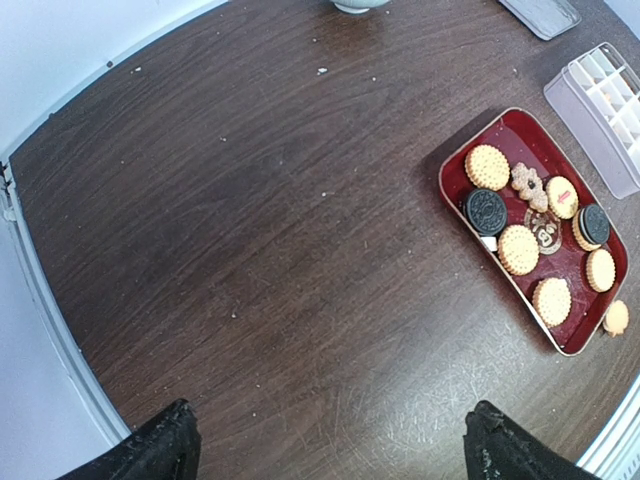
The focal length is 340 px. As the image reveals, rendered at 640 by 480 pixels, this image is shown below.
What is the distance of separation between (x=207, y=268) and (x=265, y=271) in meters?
0.051

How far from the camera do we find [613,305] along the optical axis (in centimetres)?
28.4

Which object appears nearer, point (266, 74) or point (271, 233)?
point (271, 233)

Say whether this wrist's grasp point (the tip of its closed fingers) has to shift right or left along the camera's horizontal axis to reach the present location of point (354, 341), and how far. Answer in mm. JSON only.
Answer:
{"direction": "right", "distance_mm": 21}

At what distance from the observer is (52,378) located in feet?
0.810

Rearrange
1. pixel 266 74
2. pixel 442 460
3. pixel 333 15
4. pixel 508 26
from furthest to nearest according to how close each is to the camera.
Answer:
pixel 508 26 > pixel 333 15 > pixel 266 74 > pixel 442 460

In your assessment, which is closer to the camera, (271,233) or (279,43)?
(271,233)

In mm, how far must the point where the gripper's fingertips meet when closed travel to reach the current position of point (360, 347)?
184

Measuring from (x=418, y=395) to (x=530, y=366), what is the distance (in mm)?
123

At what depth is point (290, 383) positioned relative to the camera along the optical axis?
0.865ft

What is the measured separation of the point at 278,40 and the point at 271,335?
312 mm

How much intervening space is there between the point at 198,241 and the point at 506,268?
283 millimetres

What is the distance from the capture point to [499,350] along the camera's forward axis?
0.281m

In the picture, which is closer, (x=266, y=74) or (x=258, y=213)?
(x=258, y=213)

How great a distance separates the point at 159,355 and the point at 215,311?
0.067m

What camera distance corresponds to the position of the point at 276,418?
0.843 ft

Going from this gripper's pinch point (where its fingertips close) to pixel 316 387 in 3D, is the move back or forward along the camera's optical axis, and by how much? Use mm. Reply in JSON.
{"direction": "forward", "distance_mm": 171}

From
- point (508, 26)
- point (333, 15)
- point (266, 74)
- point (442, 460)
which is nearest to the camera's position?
point (442, 460)

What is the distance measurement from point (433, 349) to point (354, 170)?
0.576ft

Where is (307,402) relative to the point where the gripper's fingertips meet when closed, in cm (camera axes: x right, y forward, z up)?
(-1.8, 16.8, -7.4)

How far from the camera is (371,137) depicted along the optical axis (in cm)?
31.0

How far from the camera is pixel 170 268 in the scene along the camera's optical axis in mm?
274

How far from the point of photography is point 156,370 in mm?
256

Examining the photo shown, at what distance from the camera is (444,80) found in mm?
332

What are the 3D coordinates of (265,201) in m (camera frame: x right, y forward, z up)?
(-0.055, 0.291, 0.043)

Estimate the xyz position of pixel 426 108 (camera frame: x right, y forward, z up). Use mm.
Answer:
(103, 322, 148)

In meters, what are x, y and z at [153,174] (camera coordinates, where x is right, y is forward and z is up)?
(-0.168, 0.288, 0.072)
